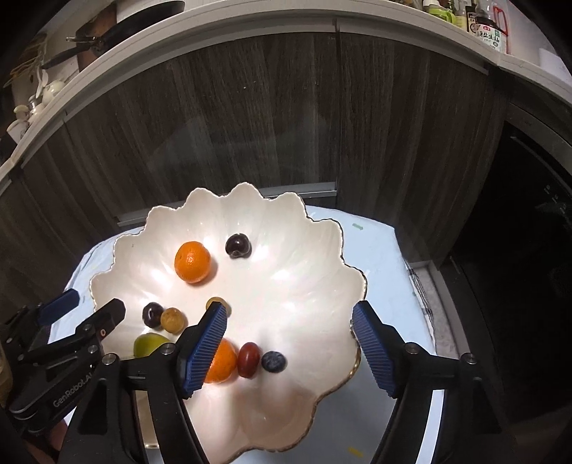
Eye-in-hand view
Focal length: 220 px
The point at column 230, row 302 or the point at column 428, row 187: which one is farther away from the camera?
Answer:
The point at column 428, row 187.
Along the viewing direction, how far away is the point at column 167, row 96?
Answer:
27.5 centimetres.
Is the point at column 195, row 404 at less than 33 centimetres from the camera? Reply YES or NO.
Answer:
YES.
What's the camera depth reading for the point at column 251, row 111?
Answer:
32.4 centimetres.
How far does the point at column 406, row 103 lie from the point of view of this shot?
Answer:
30.2 centimetres.
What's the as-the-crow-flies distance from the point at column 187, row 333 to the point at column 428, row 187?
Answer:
56.1 centimetres.
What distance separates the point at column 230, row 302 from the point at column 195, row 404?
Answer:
11.6 centimetres.
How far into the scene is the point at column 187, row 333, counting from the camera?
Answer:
8.4 centimetres.
